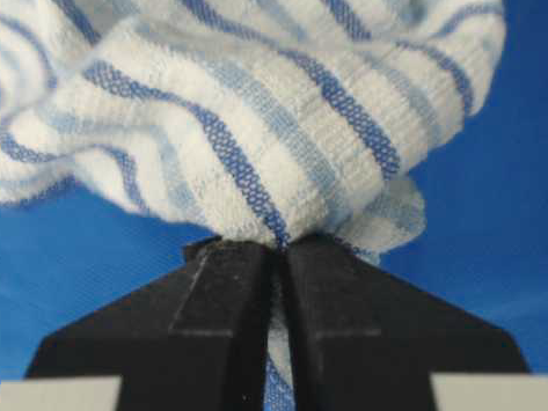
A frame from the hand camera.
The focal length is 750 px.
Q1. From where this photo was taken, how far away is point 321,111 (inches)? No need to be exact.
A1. 6 in

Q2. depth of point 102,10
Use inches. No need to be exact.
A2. 7 in

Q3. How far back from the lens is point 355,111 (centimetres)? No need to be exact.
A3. 15 cm

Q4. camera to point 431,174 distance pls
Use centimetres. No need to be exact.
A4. 23 cm

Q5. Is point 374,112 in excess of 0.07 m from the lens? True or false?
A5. True

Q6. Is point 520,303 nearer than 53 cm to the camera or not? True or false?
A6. True

